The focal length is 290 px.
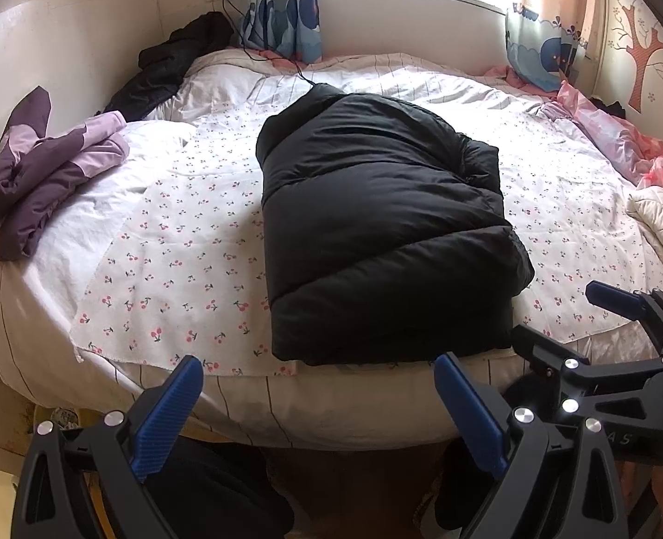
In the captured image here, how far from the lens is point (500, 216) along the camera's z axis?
225 mm

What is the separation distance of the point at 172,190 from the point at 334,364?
16.73 inches

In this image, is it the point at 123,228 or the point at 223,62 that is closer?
the point at 123,228

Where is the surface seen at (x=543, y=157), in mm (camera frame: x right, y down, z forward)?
(549, -292, 544)

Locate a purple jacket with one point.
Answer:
(44, 172)

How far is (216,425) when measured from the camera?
0.879 ft

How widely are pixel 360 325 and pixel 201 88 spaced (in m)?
0.840

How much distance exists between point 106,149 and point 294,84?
24.05 inches

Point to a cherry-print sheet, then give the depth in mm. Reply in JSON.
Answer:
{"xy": [169, 264], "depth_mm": 344}

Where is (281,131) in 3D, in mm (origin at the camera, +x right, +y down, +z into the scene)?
(-70, -202, 378)

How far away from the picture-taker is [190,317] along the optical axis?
296 mm

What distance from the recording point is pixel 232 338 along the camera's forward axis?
28.3 centimetres

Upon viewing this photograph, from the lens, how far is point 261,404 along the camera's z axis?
0.834 ft

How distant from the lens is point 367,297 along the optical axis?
21.0cm

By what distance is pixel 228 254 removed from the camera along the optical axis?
0.361m

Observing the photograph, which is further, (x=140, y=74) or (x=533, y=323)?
(x=140, y=74)

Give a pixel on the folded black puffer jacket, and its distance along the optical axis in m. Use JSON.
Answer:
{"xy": [378, 227], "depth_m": 0.217}

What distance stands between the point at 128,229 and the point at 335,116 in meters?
0.345

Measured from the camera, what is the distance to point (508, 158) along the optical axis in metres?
0.538
